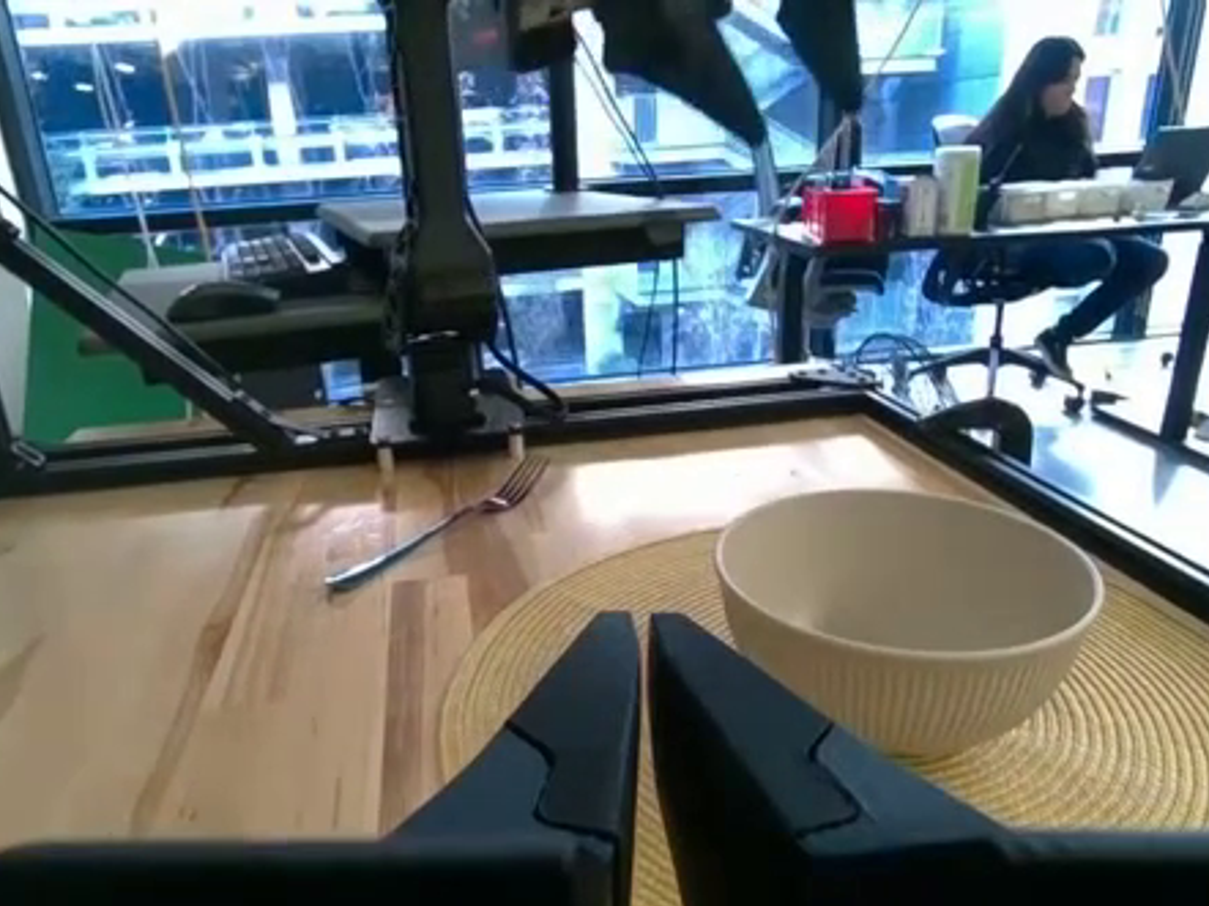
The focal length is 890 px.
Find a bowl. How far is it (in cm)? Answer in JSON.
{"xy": [912, 600], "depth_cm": 42.0}
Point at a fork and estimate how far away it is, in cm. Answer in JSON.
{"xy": [529, 474], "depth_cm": 68.1}
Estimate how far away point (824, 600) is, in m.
0.425
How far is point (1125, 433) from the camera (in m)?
3.296
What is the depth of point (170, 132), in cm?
310.8
